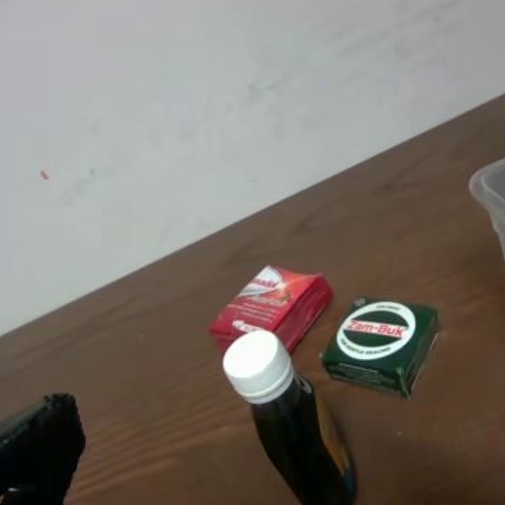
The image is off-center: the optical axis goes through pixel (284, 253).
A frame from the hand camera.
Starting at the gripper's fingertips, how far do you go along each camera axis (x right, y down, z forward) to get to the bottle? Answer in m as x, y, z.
0.011, 0.063, 0.128
